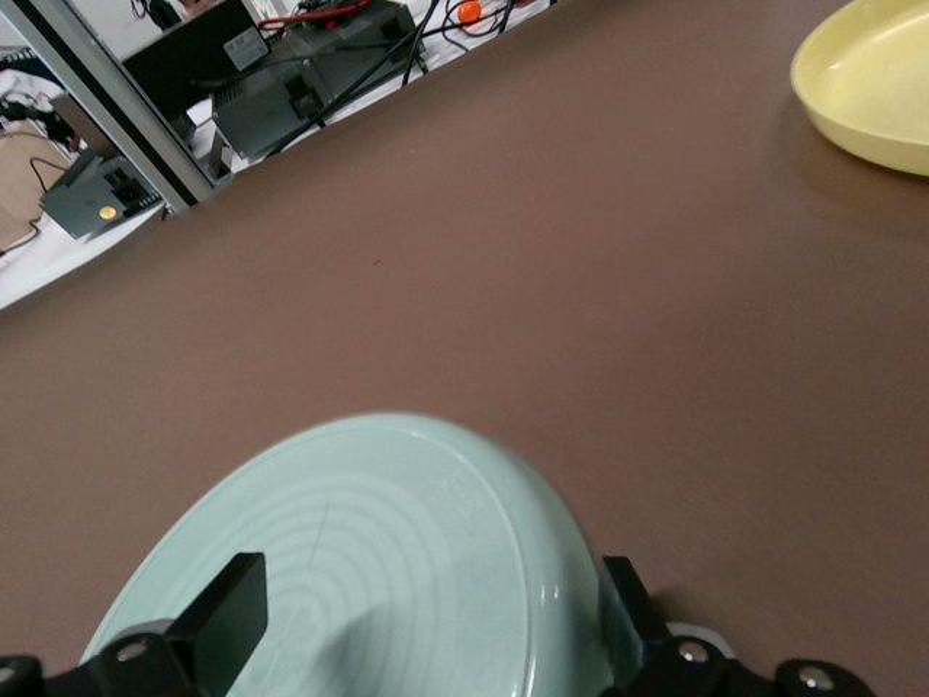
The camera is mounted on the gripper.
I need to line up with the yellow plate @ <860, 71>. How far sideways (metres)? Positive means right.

0.192

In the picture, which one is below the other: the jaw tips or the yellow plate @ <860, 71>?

the jaw tips

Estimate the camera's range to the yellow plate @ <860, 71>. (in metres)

0.260

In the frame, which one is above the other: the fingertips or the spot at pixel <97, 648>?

the fingertips

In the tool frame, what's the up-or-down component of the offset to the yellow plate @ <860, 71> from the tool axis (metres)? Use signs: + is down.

-0.185

